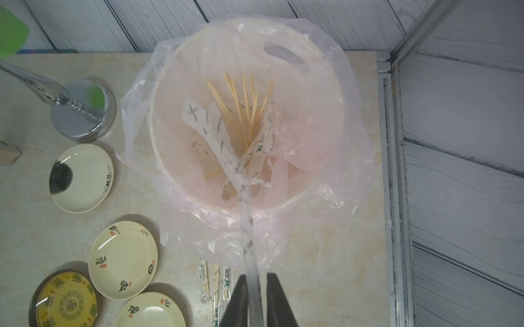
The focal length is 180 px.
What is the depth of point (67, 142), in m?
0.460
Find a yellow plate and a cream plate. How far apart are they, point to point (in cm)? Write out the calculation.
Yellow plate: pixel (66, 305), depth ≈ 39.6 cm
Cream plate: pixel (124, 251), depth ≈ 41.0 cm
Difference in the image plane ≈ 15.7 cm
Depth difference = 41.0 - 39.6 = 1.4 cm
Total distance = √(difference in the image plane² + depth difference²) = √(15.7² + 1.4²) = 15.8 cm
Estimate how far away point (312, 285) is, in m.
0.378
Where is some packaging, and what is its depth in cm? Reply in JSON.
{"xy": [317, 148], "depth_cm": 18.8}
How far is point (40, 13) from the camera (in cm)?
41.0
